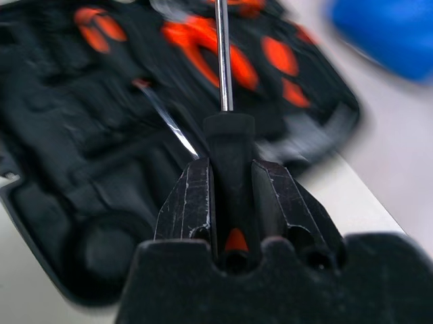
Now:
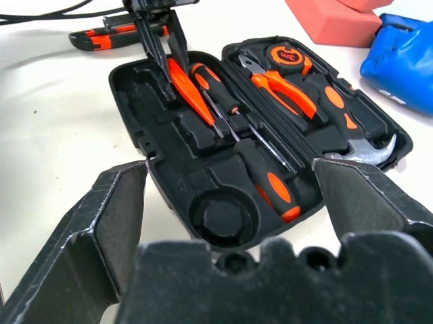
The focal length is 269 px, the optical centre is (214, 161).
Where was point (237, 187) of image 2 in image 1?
[133, 208]
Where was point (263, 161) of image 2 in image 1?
[172, 164]
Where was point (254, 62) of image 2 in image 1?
[171, 0]
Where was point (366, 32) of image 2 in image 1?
out of view
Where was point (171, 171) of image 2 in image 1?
[40, 193]
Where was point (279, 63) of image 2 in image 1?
[209, 3]
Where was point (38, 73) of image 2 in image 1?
out of view
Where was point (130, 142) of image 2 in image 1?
out of view
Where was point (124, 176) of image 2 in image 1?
on the gripper
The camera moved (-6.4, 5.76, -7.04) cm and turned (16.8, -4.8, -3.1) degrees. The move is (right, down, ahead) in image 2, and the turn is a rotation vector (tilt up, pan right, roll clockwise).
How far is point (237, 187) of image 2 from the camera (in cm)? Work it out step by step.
Same point in image 1: (133, 208)
Lens distortion: small
With the camera's turn undone = (133, 208) rotated by (-16.8, 4.8, 3.1) degrees = (146, 290)
Parallax in y = 290 - 187 = 103 px
Pixels from centre = 290 - 161 = 129 px
Depth = (focal length × move down - pixels from centre × move ahead) / parallax = (269 × 5.76 - 129 × (-7.04)) / 103 = (1549.44 - (-908.16)) / 103 = 2457.6 / 103 = 23.9 cm
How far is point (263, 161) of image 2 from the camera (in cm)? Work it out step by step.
Same point in image 1: (172, 164)
Lens distortion: small
With the camera's turn undone = (172, 164) rotated by (-16.8, 4.8, 3.1) degrees = (191, 243)
Parallax in y = 243 - 161 = 82 px
Pixels from centre = 243 - 161 = 82 px
Depth = (focal length × move down - pixels from centre × move ahead) / parallax = (269 × 5.76 - 82 × (-7.04)) / 82 = (1549.44 - (-577.28)) / 82 = 2126.72 / 82 = 25.9 cm
